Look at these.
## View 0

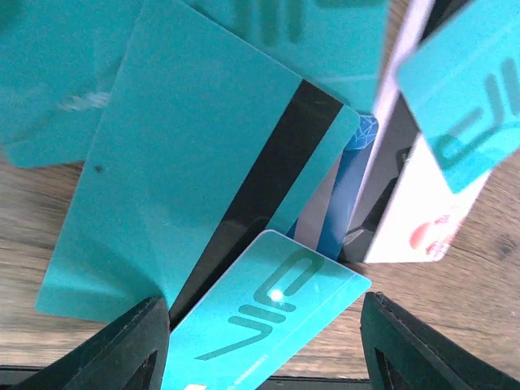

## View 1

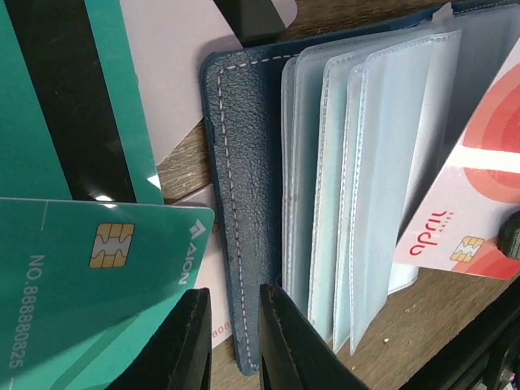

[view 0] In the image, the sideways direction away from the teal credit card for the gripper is left.
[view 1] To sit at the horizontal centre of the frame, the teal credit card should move right.
